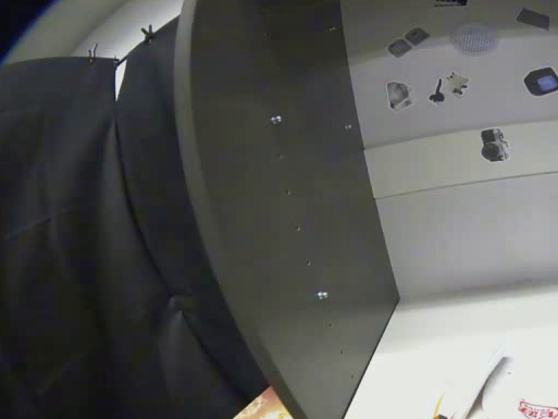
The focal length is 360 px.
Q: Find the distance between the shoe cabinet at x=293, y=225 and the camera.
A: Maybe 275 millimetres.
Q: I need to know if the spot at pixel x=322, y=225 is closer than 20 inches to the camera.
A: yes
